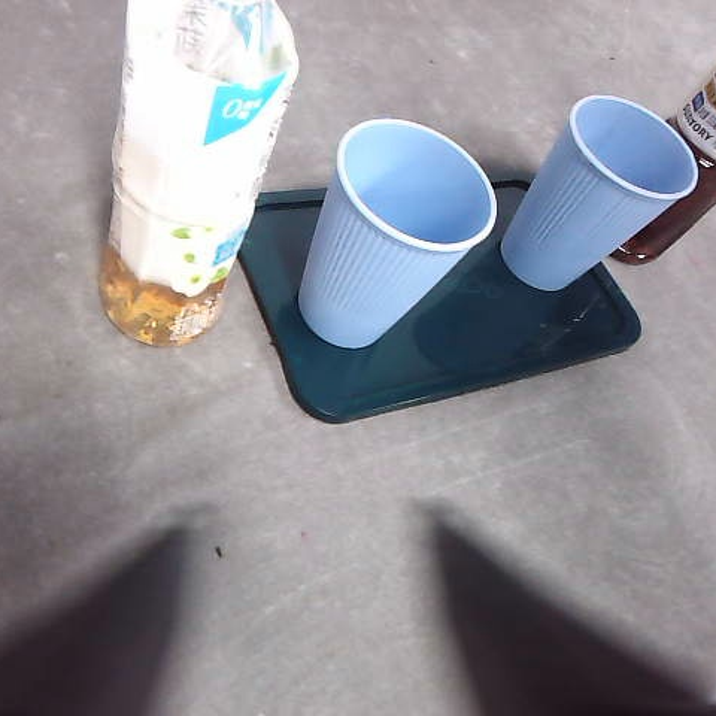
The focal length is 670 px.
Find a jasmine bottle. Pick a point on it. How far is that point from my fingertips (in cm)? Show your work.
Where the fingertips would meet: at (317, 521), depth ≈ 12.3 cm
Jasmine bottle: at (191, 164), depth ≈ 25.7 cm
Ahead = object depth − fingertip depth = 25.7 − 12.3 = 13.4 cm
Right of the fingertips ≈ -4.7 cm
Down from the fingertips ≈ -10.3 cm
Straight-line distance = √(ahead² + right² + down²) = √(13.4² + (-4.7)² + (-10.3)²) = 17.5 cm
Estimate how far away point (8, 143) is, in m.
0.405
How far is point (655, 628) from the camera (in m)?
0.367
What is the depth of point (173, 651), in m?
0.098
